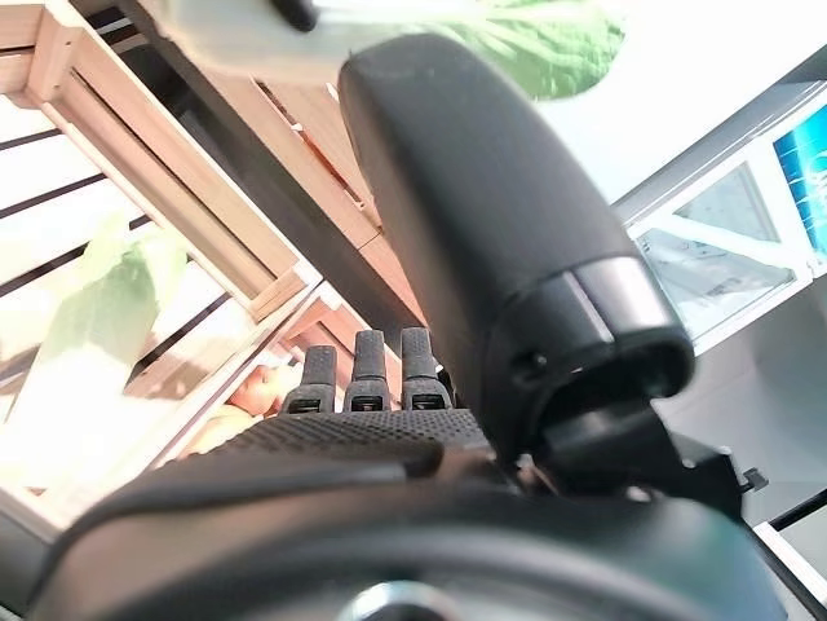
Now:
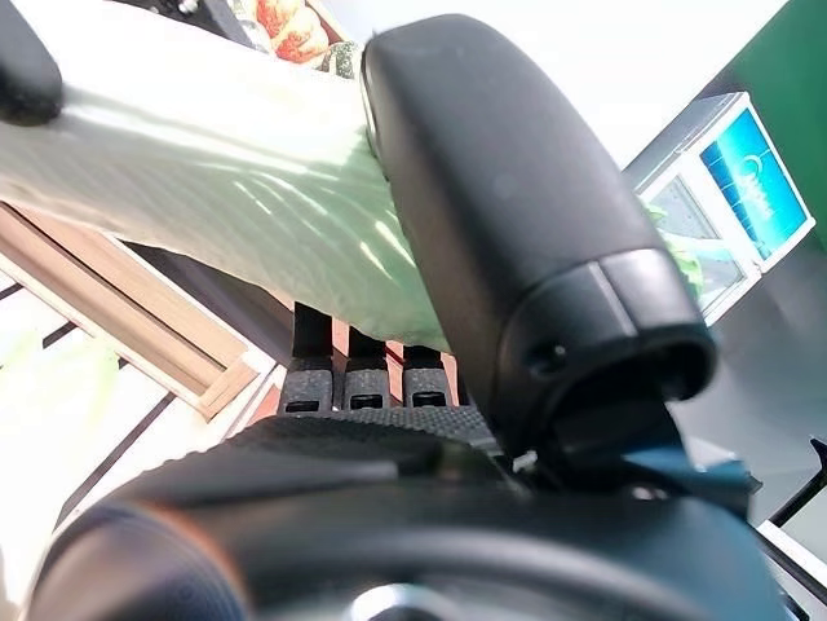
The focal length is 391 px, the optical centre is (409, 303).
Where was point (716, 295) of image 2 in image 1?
[758, 296]
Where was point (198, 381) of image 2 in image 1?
[251, 286]
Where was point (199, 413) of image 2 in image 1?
[249, 314]
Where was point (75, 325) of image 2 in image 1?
[150, 218]
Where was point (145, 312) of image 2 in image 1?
[212, 214]
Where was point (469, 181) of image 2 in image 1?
moved
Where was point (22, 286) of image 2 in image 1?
[106, 176]
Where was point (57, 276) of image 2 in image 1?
[138, 171]
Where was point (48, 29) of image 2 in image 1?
out of view
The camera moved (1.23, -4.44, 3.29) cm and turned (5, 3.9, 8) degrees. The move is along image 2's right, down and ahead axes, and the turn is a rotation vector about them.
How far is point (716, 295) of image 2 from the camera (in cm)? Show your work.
In image 1: (758, 296)
Lens distortion: small
Corrected for the turn = (758, 296) rotated by (-5, -3.9, -8) degrees = (710, 286)
Parallax in y = 286 - 295 = -9 px, too small to triangulate
Estimated depth ≈ 145.4 cm
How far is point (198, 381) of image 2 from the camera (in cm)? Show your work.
In image 1: (251, 286)
Lens distortion: small
Corrected for the turn = (251, 286) rotated by (-5, -3.9, -8) degrees = (220, 345)
Parallax in y = 345 - 381 = -36 px
Pixels from centre = 345 - 303 = 42 px
Depth = (focal length * move down - pixels from centre * move ahead) / parallax = (391 * (-4.44) - 42 * 3.29) / (-36) = (-1736.04 - 138.18) / (-36) = -1874.22 / (-36) = 52.1 cm
